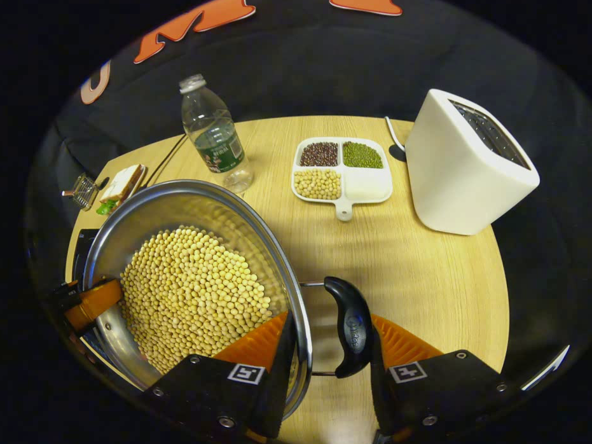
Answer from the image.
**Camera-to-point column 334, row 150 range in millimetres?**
Approximately 339mm.

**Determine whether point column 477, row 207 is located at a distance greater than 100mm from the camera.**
Yes.

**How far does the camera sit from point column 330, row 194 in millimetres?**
Approximately 281mm.

